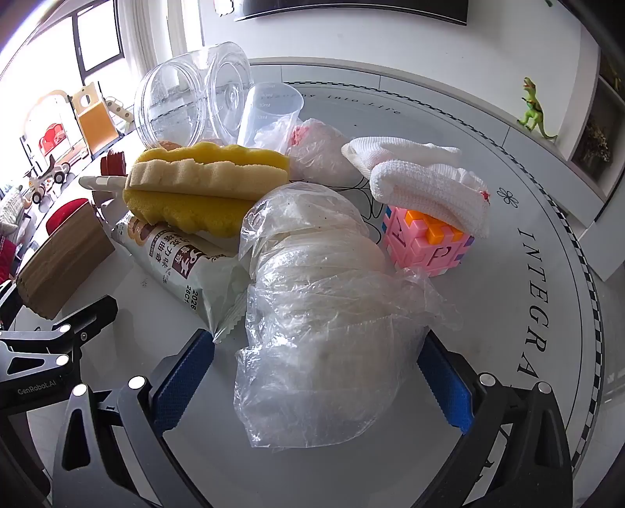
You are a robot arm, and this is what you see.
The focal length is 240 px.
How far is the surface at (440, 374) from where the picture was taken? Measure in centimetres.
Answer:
7.6
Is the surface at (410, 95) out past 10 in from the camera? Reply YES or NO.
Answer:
YES
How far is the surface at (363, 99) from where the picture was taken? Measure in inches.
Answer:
12.8
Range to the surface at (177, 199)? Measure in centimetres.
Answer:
10.6
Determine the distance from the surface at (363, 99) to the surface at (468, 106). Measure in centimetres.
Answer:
75.5
